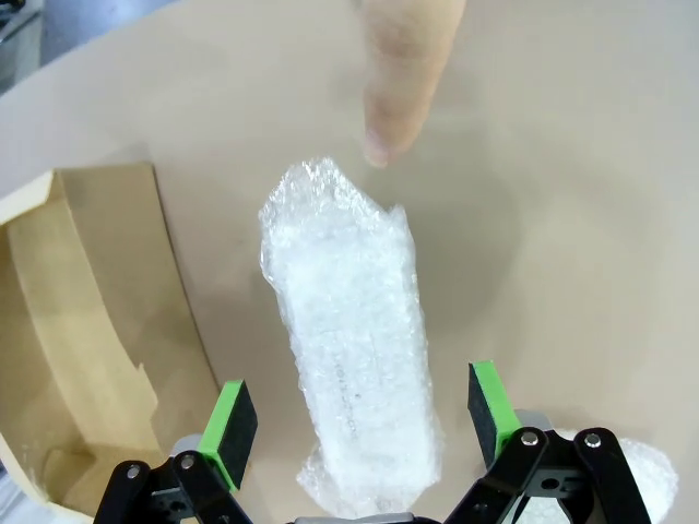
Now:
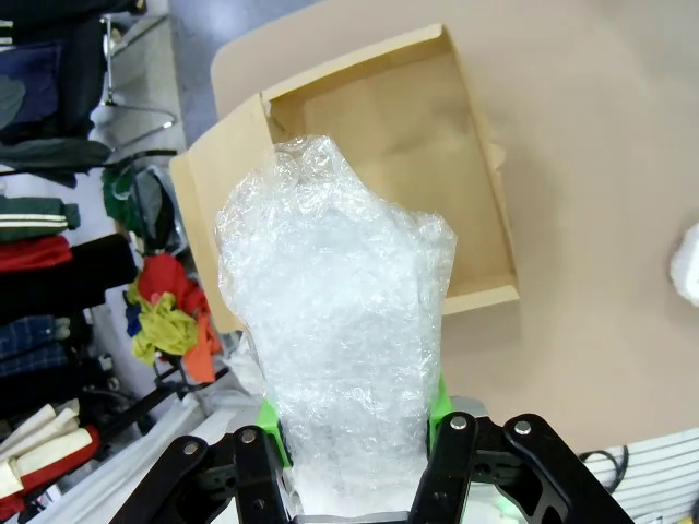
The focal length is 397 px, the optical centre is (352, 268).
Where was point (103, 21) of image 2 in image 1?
out of view
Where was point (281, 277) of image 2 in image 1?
moved
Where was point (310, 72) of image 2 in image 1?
out of view
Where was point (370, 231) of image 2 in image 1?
moved
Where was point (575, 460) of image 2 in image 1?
on the gripper
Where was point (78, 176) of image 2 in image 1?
out of view
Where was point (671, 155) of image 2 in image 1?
[510, 336]
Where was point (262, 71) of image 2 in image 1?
out of view
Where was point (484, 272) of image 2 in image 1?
hidden
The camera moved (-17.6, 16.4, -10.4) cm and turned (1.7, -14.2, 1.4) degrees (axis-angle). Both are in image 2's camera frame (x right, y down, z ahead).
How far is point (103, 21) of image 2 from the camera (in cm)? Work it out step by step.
Match in image 1: out of view, so can't triangulate
Estimated depth ≈ 113.0 cm
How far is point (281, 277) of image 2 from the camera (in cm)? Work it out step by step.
Match in image 1: it moved, so can't triangulate
Estimated depth ≈ 10.3 cm
